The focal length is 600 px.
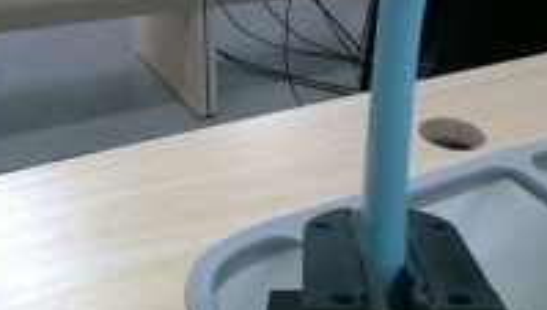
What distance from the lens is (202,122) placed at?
1.719m

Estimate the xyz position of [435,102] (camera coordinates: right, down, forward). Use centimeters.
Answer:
(13.3, -4.2, 48.5)

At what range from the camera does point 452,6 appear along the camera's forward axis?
4.395ft

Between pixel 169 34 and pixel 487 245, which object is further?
pixel 169 34

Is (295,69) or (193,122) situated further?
(295,69)

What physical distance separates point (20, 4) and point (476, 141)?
3.966ft

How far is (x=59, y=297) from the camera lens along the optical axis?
0.939ft

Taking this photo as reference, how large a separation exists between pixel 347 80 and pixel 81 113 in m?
0.797

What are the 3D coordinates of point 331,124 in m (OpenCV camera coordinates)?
(0.044, -0.022, 0.446)

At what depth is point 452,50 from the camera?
1.374 m

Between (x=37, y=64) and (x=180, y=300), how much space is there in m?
1.906

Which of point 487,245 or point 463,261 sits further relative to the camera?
point 487,245

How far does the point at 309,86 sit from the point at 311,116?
1.438 meters

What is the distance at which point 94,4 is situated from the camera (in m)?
1.438

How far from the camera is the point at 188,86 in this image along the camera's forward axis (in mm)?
1747

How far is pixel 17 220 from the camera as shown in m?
0.338

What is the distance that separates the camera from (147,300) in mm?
285
